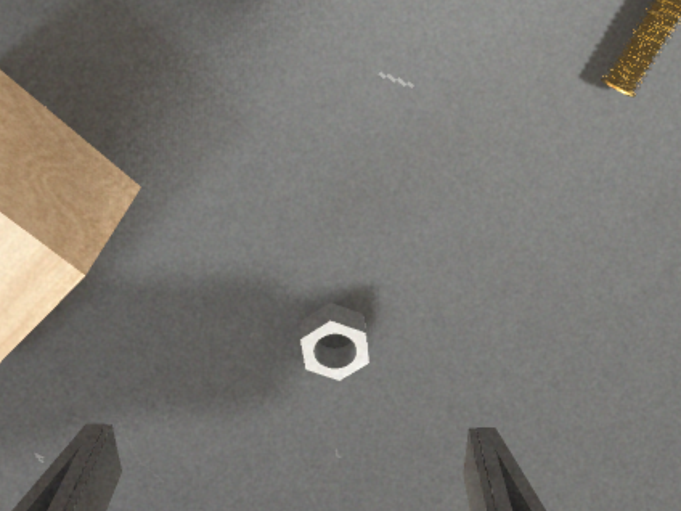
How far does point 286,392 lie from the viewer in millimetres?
183

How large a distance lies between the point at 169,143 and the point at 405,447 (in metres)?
0.108

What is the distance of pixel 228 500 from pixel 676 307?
13.8cm

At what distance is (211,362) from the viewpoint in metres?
0.178

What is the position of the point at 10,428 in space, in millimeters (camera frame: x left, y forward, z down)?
(93, 188, 49)

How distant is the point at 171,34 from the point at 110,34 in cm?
1.3

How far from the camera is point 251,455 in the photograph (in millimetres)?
194

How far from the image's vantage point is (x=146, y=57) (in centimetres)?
13.9

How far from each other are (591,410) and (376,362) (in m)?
0.063

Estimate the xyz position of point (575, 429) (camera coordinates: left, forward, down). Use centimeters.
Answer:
(-6.7, 19.1, 5.0)

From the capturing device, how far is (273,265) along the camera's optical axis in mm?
164

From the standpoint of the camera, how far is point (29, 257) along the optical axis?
11.6 centimetres

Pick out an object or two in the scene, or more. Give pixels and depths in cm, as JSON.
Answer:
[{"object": "nut", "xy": [341, 355], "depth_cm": 17.3}, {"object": "bolt", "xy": [664, 15], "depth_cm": 12.7}, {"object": "block", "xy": [0, 227], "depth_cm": 11.3}]

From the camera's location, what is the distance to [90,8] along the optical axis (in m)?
0.134

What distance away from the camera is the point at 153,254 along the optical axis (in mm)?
162
